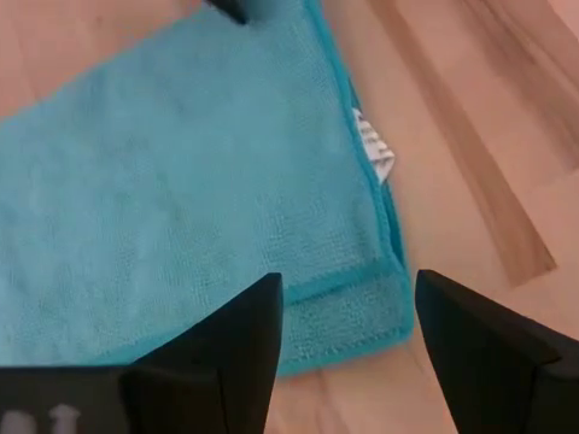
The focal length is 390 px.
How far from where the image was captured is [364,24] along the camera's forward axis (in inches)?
6.29

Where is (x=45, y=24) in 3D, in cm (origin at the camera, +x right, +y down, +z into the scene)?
(-13.6, -10.8, 22.5)

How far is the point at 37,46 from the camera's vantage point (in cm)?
22.5

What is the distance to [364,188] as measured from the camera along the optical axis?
14.7cm

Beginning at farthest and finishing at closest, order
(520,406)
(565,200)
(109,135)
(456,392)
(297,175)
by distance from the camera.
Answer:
(109,135) > (297,175) > (565,200) > (456,392) > (520,406)

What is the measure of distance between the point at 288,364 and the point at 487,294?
7.6 centimetres

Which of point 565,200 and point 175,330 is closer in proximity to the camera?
point 565,200

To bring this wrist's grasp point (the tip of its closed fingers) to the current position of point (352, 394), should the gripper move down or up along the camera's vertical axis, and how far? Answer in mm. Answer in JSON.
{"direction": "down", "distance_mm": 44}

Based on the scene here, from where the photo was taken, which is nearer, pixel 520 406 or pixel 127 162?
pixel 520 406

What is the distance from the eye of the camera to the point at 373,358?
138 millimetres

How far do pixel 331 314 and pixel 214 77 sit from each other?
0.117 meters

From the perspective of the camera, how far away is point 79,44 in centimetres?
21.4

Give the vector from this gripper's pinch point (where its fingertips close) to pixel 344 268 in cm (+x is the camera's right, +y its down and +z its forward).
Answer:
(0.4, -0.1, 3.7)

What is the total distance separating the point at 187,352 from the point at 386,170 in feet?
0.350

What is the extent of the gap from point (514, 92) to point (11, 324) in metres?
0.248

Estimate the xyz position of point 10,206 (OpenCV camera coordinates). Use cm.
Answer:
(-14.6, -0.5, 21.2)

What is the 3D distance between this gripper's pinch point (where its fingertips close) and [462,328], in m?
0.037

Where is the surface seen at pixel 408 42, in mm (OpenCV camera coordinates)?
(47, -69, 152)

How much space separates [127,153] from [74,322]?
0.272 ft

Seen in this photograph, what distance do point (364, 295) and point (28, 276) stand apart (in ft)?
0.551

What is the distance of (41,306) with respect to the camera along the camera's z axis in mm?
194

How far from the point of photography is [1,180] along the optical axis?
0.711ft

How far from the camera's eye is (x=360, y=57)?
0.519 feet

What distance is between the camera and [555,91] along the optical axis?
5.16 inches

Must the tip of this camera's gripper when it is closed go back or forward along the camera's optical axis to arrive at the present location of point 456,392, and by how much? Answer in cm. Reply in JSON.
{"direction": "back", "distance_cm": 2.9}

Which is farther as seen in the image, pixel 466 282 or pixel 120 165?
pixel 120 165

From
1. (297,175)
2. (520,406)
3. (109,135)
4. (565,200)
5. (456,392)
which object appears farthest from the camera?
(109,135)
